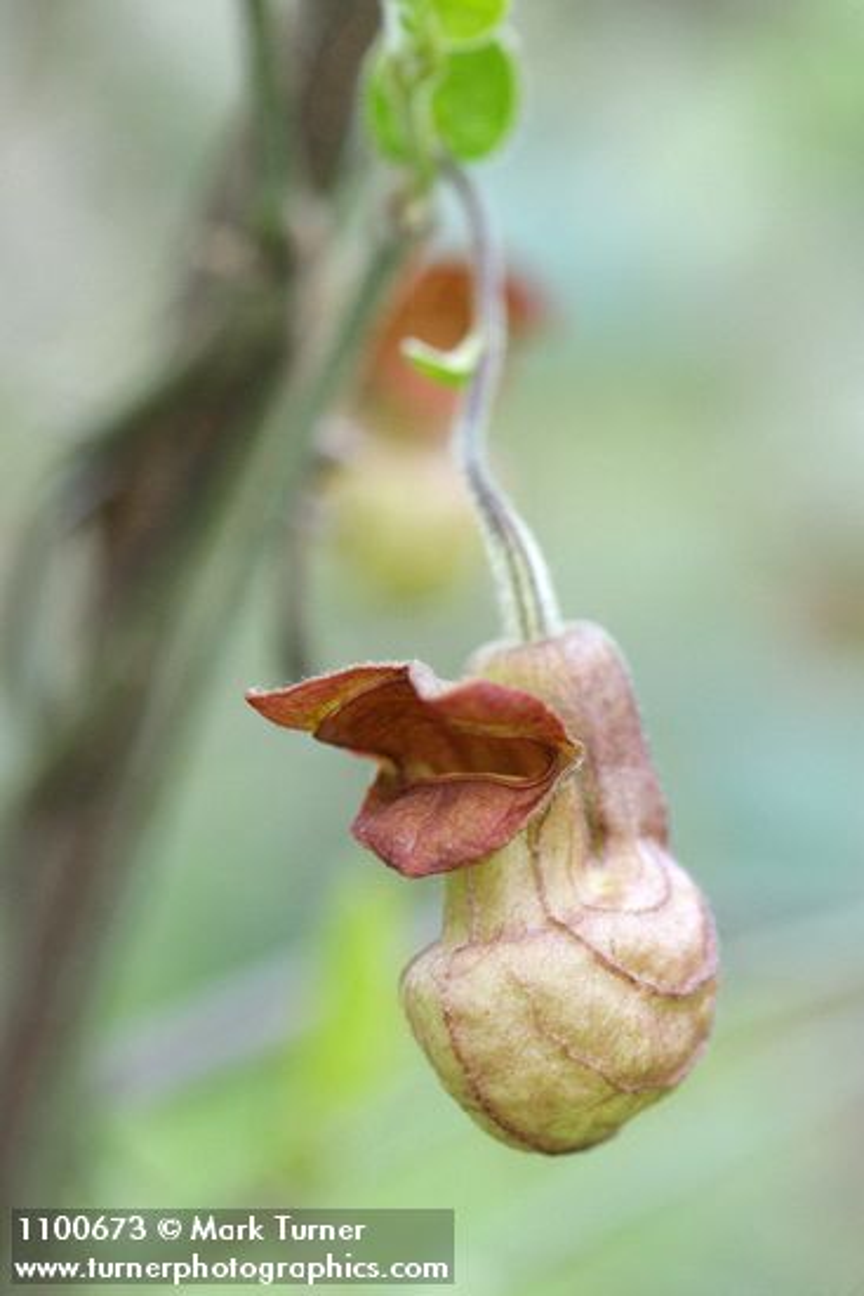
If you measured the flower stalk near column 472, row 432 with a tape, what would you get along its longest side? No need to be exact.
It measures roughly 3 centimeters.
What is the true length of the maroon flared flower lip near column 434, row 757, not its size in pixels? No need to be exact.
That's around 2 centimeters.
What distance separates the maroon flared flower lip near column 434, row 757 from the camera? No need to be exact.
Around 19 centimeters.
